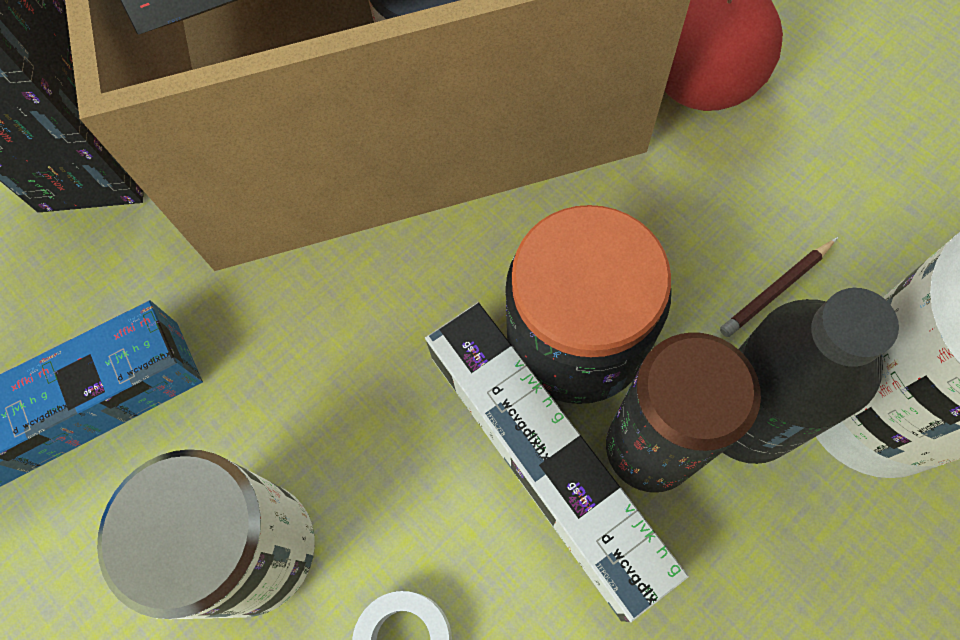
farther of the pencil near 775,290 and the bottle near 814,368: the pencil
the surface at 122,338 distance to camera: 455 millimetres
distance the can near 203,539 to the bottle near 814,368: 277 millimetres
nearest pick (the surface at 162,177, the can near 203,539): the can near 203,539
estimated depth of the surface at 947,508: 443 millimetres
